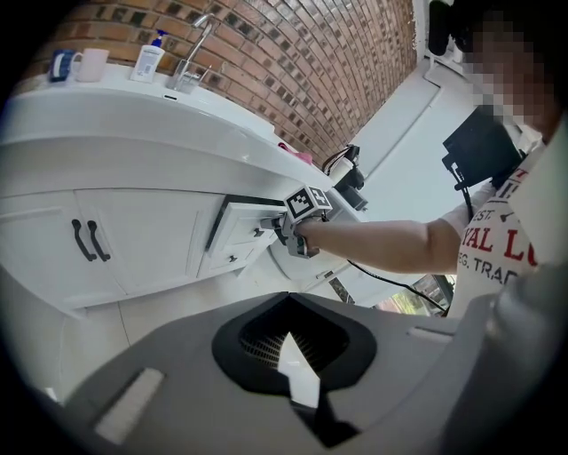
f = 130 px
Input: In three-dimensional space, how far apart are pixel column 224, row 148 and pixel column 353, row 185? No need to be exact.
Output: 96 cm.
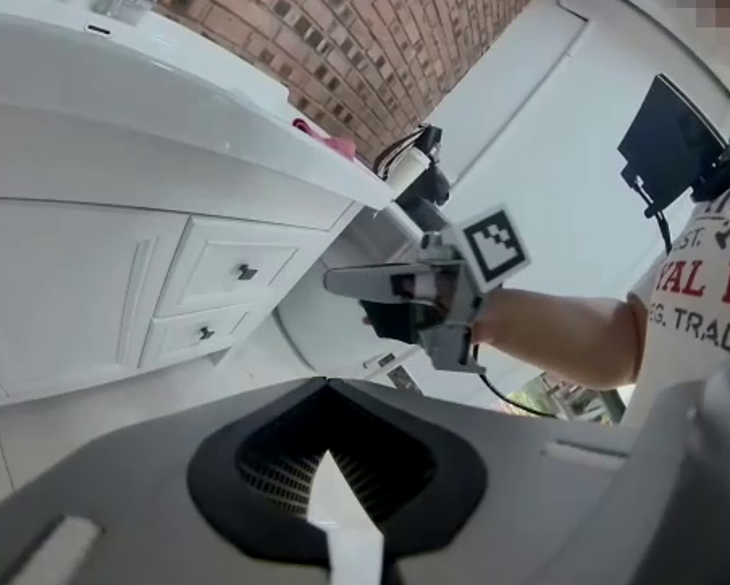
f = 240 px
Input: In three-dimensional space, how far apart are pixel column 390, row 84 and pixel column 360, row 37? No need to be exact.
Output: 32 cm.
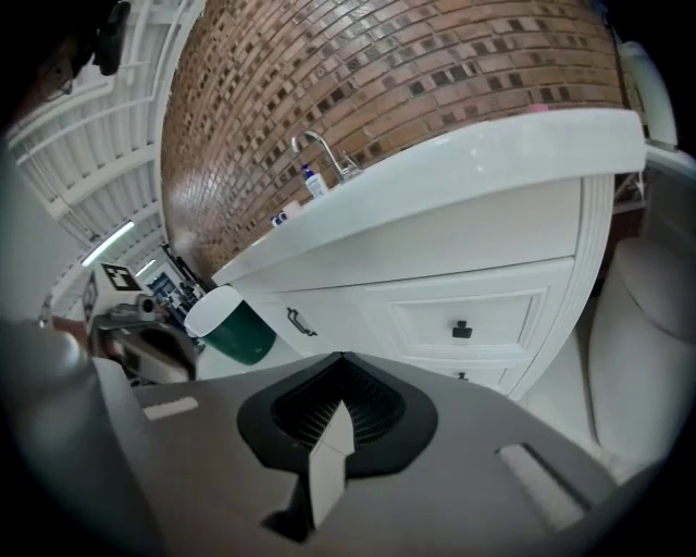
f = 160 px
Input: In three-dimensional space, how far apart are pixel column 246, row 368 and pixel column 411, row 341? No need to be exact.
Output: 175 cm.
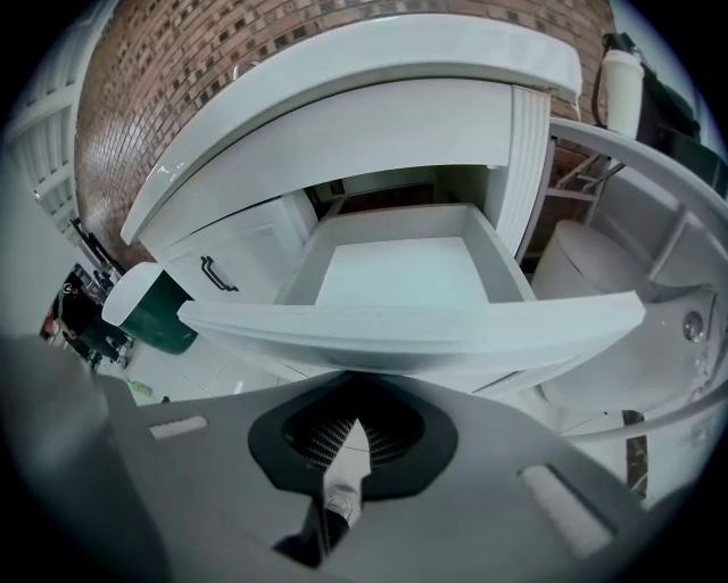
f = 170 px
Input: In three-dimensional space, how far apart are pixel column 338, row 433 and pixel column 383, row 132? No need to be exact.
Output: 26 cm.
